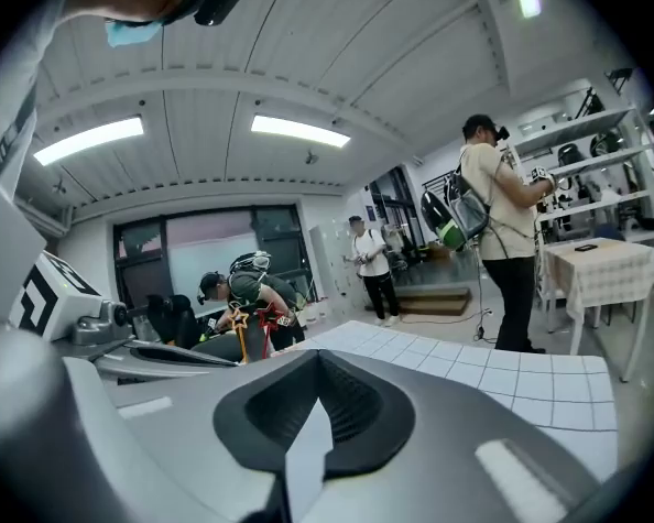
what depth is the spot at (369, 175) at
Answer: About 332 cm.
Can you tell if the spot at (333, 165) is more than 130 cm away from the camera?
Answer: Yes.
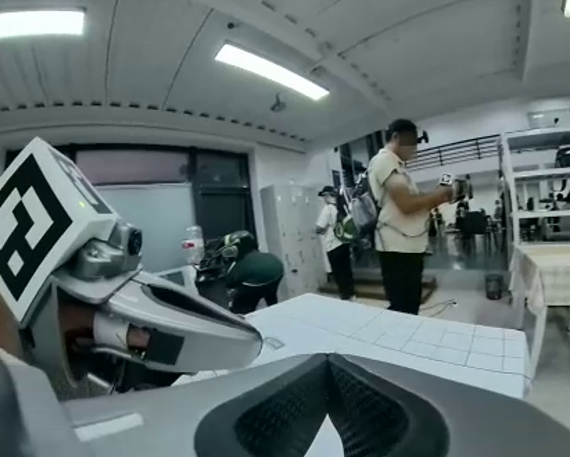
what depth is the spot at (458, 77) at
Answer: About 191 cm.
Can you tell if the spot at (311, 222) is more than 160 cm away from the camera?
Answer: Yes.
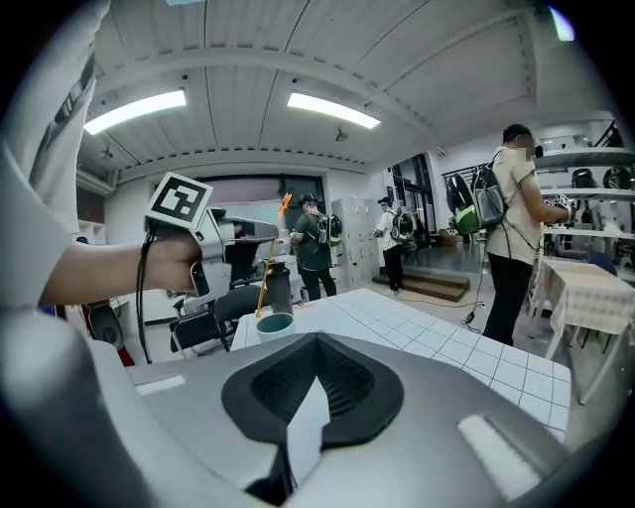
what depth is the spot at (223, 267) at
Answer: About 17 cm.
Can you tell if the spot at (400, 149) is more than 600 cm away from the camera?
Answer: No.
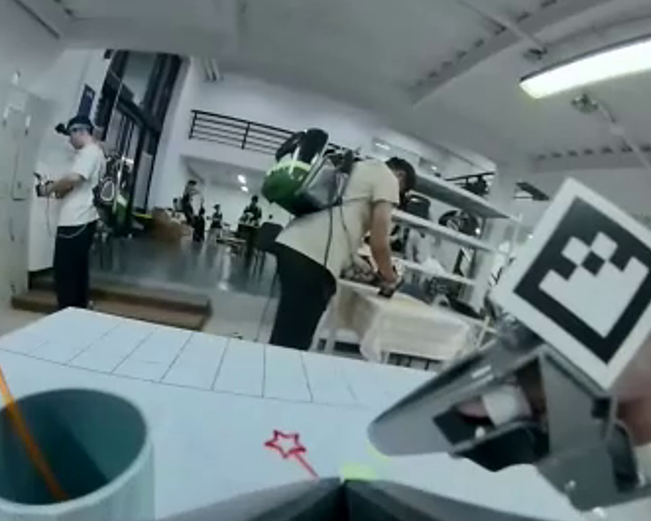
what depth is the spot at (203, 364) at
Answer: About 41 cm.
Can you tell if the spot at (502, 164) is more than 190 cm away from the camera?
Answer: Yes.
